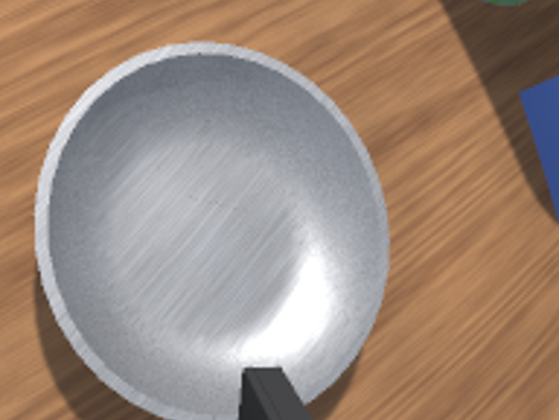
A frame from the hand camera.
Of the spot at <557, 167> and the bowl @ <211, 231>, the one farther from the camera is the spot at <557, 167>.
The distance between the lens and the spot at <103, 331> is 0.182 m.
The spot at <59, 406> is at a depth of 0.184 m.
